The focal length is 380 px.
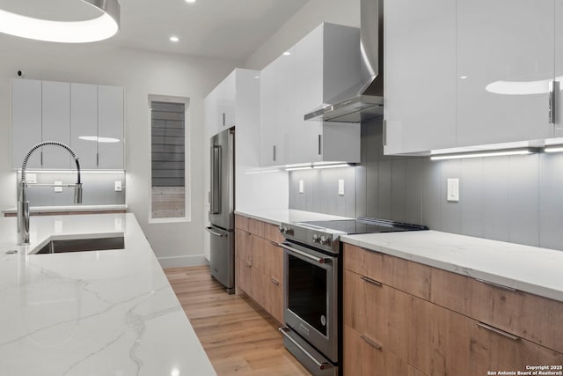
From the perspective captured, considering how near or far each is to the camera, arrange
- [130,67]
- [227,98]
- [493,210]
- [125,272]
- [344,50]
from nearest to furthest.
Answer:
1. [125,272]
2. [493,210]
3. [344,50]
4. [227,98]
5. [130,67]

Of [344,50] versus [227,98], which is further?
[227,98]

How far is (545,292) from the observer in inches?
42.9

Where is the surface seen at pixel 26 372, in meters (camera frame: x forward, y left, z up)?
(0.64, 0.43, -0.31)

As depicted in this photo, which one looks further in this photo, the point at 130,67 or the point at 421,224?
the point at 130,67

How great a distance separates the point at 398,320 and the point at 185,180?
4481mm

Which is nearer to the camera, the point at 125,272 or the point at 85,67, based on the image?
the point at 125,272

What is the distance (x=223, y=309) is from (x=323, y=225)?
1.64 meters

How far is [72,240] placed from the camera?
7.40ft

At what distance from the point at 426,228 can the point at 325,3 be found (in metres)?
2.33

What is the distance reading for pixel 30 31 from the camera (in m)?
1.54

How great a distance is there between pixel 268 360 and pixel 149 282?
1661 millimetres

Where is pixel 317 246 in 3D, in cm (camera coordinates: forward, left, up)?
(229, -22, -35)

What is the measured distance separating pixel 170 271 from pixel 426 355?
13.9 ft

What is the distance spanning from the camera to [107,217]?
3188mm

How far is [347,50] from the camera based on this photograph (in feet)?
9.26

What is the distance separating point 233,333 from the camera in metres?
3.03

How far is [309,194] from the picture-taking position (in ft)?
12.2

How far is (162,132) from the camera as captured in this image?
5.53 metres

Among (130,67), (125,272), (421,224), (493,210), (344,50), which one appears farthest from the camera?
(130,67)

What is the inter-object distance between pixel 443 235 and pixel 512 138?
0.77 meters

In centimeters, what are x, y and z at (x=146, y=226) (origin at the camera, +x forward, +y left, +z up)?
(530, 189, -54)

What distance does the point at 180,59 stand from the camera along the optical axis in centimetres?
542
